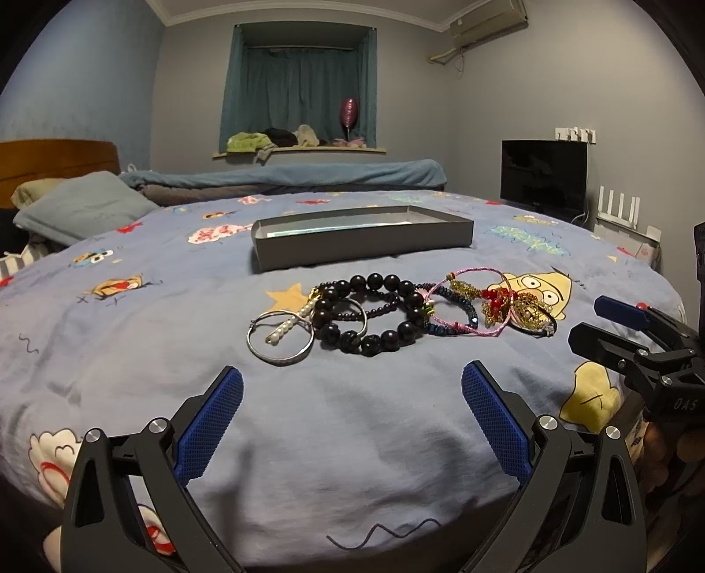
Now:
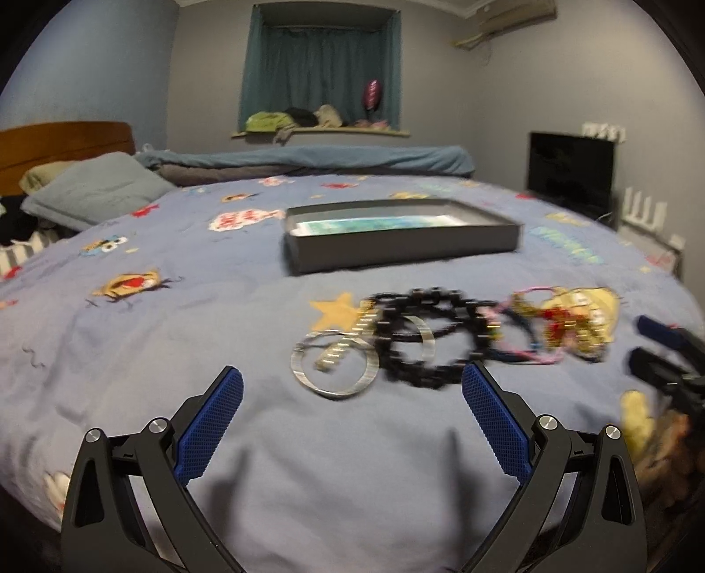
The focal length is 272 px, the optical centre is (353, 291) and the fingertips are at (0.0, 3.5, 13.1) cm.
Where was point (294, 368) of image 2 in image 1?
[249, 341]
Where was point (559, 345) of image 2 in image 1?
[500, 320]
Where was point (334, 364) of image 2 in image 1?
[281, 337]
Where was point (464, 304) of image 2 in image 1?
[403, 286]
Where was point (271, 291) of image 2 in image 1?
[235, 285]
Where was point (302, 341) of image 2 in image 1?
[255, 320]
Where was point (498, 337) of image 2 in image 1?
[432, 313]
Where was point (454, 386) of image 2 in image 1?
[387, 353]
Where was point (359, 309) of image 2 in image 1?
[308, 296]
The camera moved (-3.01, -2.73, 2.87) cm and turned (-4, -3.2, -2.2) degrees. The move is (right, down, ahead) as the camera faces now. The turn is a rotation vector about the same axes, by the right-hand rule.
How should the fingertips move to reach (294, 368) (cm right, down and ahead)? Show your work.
Same point in image 1: (249, 341)
Lens distortion: small
Without the rotation = (249, 341) rotated by (4, 3.2, 2.2) degrees = (266, 317)
Shift in y = 317 - 368 = -51 px
Pixels from centre = 317 - 291 = 26 px
Depth = (focal length * move down - pixels from centre * move ahead) / shift = (272 * (-2.73) - 26 * 2.87) / (-51) = (-742.56 - 74.62) / (-51) = -817.18 / (-51) = 16.0 cm
Right of the camera ~ -3.6 cm
Down from the camera ~ 4.7 cm
Offset = (right, down, depth) - fingertips = (-3.6, 4.7, 16.0) - (0.0, 3.5, 13.1) = (-3.6, 1.2, 2.9) cm
Between the fingers? no
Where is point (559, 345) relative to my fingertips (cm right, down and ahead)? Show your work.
Same point in image 1: (500, 320)
Lens distortion: too large to triangulate
Depth ~ 16.7 cm
Right of the camera ~ 16.4 cm
Down from the camera ~ 4.3 cm
Offset = (right, down, depth) - fingertips = (16.4, 4.3, 16.7) - (0.0, 3.5, 13.1) = (16.4, 0.8, 3.6) cm
Between the fingers? no
